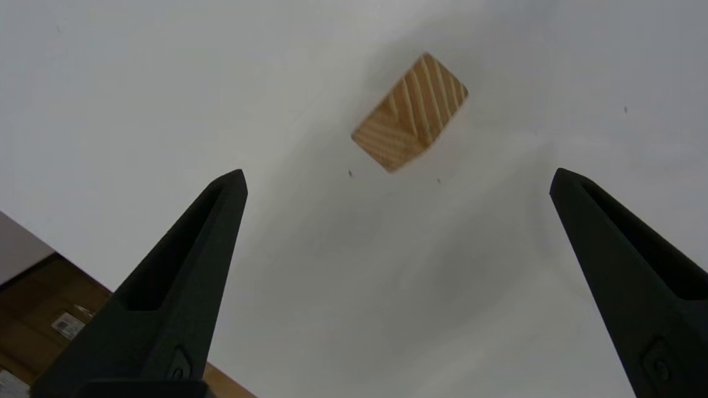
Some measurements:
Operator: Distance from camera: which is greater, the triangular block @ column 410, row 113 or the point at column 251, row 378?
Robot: the point at column 251, row 378
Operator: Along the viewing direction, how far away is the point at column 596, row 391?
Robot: 0.207 metres
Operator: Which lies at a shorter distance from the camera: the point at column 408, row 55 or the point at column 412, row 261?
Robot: the point at column 408, row 55
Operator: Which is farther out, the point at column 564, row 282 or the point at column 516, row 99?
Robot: the point at column 564, row 282
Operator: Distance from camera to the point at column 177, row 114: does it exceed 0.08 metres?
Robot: yes
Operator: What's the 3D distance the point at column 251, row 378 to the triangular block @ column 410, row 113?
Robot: 0.185 metres
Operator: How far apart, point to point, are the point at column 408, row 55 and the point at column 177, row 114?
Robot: 0.107 metres
